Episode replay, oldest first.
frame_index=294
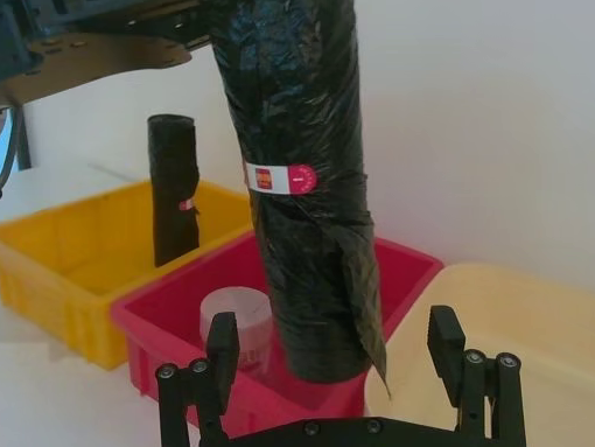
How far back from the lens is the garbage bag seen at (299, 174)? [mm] Seen from the camera, the garbage bag seen at (299, 174) lies at a depth of 157 mm.
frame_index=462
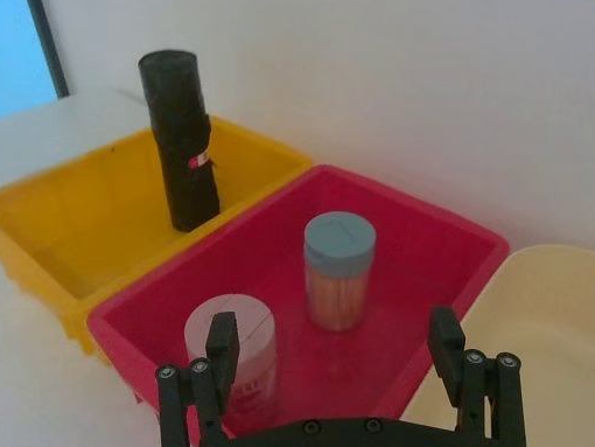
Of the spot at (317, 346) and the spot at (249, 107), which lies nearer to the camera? The spot at (317, 346) and the spot at (249, 107) differ in depth, and the closer of them is the spot at (317, 346).
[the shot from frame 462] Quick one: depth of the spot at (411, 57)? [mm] The spot at (411, 57) lies at roughly 430 mm from the camera.
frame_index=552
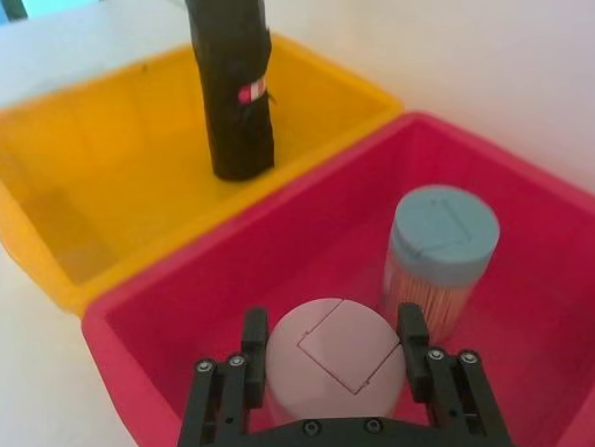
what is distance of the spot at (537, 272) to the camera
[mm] The camera sees the spot at (537, 272) at a depth of 268 mm.
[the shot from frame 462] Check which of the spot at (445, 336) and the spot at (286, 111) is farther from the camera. Between the spot at (445, 336) and the spot at (286, 111), the object deeper in the scene is the spot at (286, 111).
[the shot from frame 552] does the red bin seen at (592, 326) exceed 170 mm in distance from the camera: yes
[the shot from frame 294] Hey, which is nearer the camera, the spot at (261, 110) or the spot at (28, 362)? Comparing how far the spot at (261, 110) and the spot at (28, 362) are from the camera, the nearer is the spot at (261, 110).
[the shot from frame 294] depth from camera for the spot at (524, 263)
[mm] The spot at (524, 263) is at a depth of 436 mm.
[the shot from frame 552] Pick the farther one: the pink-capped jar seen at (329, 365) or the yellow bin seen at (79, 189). Measured from the camera, the farther of the pink-capped jar seen at (329, 365) and the yellow bin seen at (79, 189) is the yellow bin.
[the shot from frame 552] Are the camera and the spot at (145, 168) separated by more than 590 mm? no
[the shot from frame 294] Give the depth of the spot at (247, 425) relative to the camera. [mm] The distance from the camera to the spot at (247, 425) comes out to 281 mm.
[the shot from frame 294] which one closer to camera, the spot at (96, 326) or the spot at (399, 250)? Checking the spot at (96, 326) against the spot at (399, 250), the one with less depth is the spot at (96, 326).
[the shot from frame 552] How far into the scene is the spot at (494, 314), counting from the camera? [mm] The spot at (494, 314) sits 259 mm from the camera.
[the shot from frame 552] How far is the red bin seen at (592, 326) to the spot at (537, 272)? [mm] The red bin seen at (592, 326) and the spot at (537, 272) sit about 40 mm from each other.
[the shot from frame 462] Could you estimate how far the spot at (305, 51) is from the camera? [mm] The spot at (305, 51) is at a depth of 511 mm.
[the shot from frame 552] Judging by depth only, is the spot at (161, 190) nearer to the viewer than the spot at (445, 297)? no
